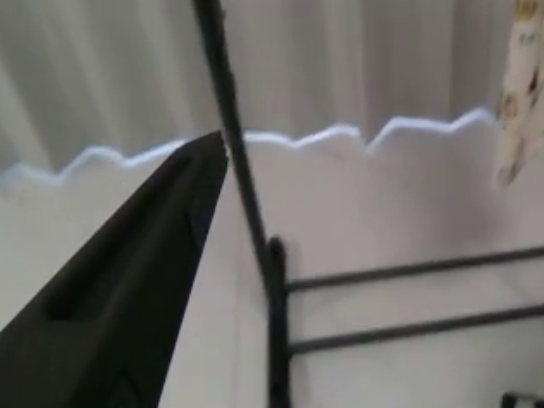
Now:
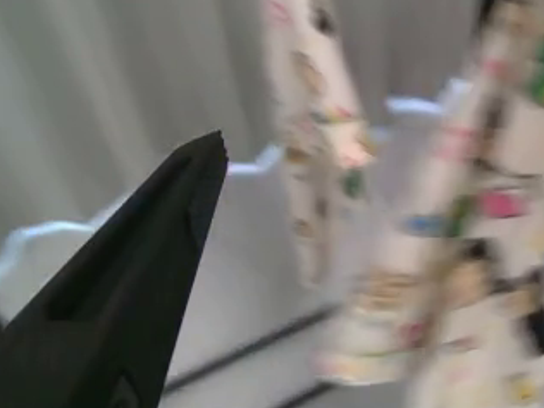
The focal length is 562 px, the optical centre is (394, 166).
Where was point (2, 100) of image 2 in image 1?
[265, 13]
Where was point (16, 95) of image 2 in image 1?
[276, 11]
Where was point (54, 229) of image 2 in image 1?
[263, 139]
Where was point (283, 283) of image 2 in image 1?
[457, 229]
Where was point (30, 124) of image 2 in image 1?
[278, 40]
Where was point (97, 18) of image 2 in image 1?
out of view
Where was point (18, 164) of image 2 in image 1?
[260, 74]
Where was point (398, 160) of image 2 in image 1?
out of view
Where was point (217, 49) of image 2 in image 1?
[446, 6]
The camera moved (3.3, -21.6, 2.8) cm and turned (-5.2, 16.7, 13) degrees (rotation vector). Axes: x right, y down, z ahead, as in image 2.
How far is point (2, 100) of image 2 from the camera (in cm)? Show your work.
Match in image 1: (265, 13)
Lens distortion: too large to triangulate
Depth by eye ≈ 107.3 cm
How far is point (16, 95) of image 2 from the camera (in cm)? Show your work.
Match in image 1: (276, 11)
Lens distortion: too large to triangulate
Depth by eye ≈ 108.1 cm
